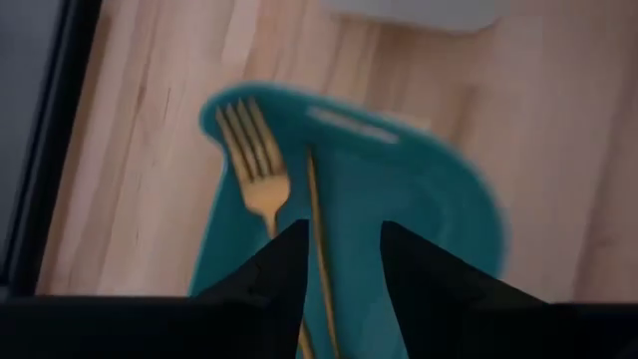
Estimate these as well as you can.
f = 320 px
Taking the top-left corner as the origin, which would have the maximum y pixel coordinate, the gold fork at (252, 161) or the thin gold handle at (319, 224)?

the thin gold handle

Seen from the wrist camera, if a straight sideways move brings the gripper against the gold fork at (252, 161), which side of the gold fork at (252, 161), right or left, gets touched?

right

